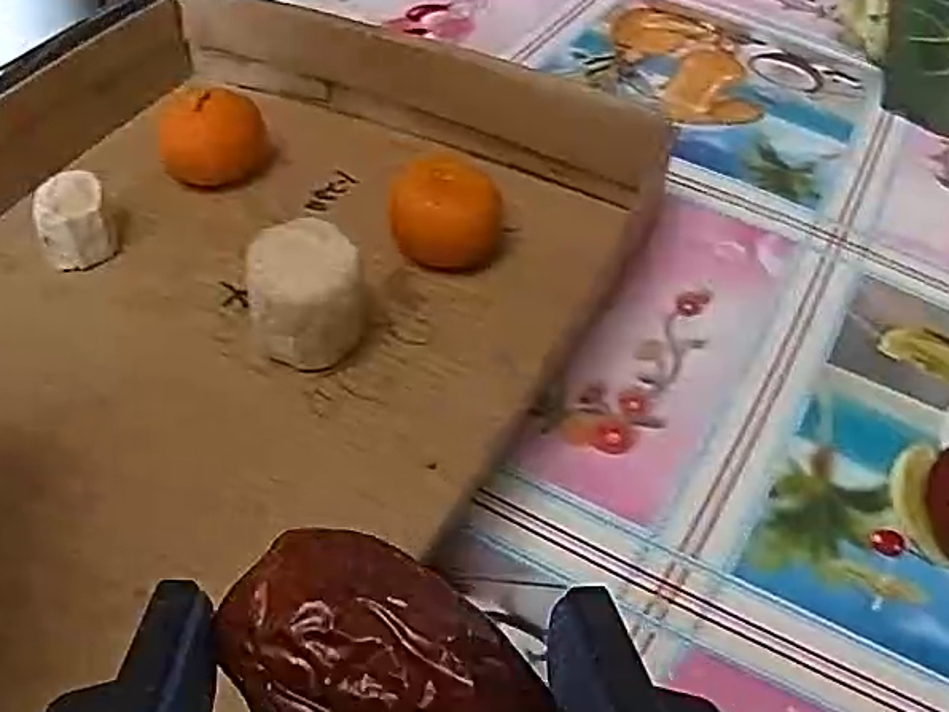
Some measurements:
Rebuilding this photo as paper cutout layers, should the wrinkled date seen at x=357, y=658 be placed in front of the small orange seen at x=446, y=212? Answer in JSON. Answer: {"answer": "yes"}
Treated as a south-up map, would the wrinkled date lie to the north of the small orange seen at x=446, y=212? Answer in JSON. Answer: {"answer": "yes"}
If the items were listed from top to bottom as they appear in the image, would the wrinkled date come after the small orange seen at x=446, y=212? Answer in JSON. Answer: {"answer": "yes"}
